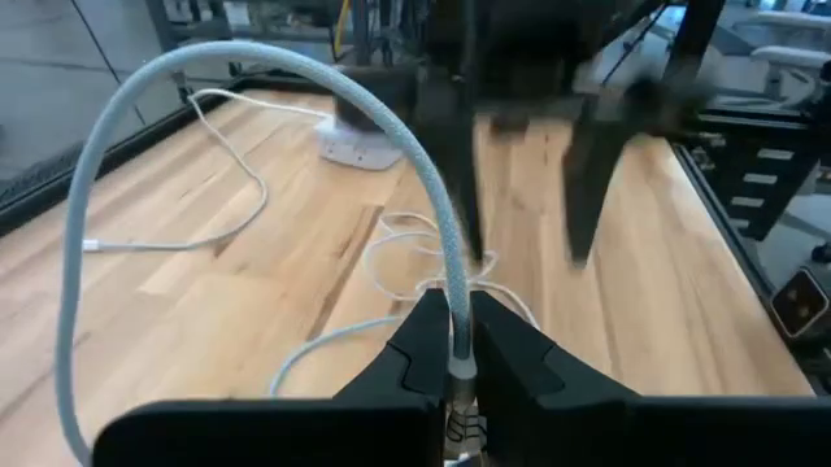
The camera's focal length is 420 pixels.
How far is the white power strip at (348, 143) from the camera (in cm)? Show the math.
Physical size: about 10.8 cm
Edge pixels: (317, 133), (396, 160)
Size in pixels = sqrt((396 - 317)^2 + (160 - 133)^2) = 83 px
Depth = focal length * physical size / size in pixels = 420 * 10.8 / 83 = 54.7 cm
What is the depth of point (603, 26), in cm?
17.9
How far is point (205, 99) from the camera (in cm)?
68.0
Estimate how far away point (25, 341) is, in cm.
31.7
